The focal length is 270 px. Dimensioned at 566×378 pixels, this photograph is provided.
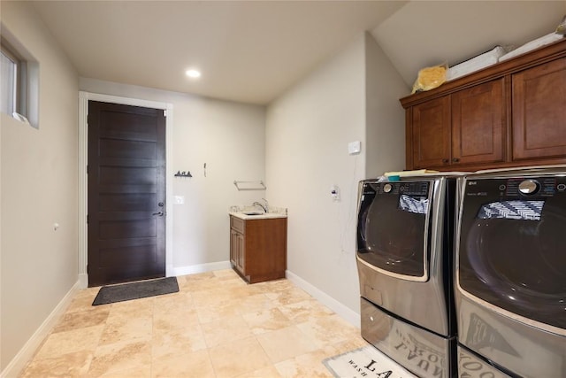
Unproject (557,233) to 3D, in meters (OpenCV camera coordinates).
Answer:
(1.13, 0.18, 1.11)

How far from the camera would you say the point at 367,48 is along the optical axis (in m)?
2.32

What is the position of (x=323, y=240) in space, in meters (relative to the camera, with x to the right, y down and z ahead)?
(0.43, 0.55, 2.88)

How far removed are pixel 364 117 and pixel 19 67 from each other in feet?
9.05

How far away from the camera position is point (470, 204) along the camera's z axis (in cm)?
138

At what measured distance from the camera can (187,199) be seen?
12.5 ft

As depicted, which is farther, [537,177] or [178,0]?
[178,0]

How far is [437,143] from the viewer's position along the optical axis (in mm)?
2217

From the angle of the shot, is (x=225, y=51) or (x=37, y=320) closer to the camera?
(x=37, y=320)

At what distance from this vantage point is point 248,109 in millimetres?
4195

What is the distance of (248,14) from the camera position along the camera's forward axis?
6.86 ft

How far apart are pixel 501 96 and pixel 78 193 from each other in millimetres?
4223

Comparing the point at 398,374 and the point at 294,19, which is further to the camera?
the point at 294,19

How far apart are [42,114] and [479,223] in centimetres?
319

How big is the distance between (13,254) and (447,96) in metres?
3.29

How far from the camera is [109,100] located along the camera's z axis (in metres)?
3.37

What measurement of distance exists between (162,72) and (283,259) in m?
2.73

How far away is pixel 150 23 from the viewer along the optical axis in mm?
2199

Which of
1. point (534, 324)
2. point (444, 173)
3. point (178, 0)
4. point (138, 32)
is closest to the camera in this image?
point (534, 324)

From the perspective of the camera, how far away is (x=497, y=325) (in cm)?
126

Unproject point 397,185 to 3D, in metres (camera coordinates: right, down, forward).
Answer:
(0.77, -0.02, 1.81)

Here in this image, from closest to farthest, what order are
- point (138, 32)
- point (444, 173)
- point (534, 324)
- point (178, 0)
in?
1. point (534, 324)
2. point (444, 173)
3. point (178, 0)
4. point (138, 32)

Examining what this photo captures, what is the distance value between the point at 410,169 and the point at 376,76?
0.88 m
